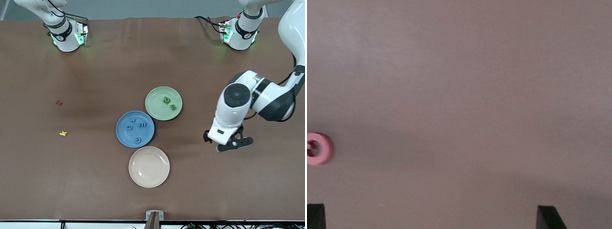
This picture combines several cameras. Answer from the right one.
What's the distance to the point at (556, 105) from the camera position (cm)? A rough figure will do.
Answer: 34 centimeters
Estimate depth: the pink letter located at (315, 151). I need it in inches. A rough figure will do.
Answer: 15 inches
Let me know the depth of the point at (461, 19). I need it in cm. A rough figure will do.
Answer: 34 centimeters
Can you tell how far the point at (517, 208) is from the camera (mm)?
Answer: 350 millimeters
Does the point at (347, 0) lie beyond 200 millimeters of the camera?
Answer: yes
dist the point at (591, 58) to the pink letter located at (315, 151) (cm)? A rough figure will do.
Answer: 29 centimeters
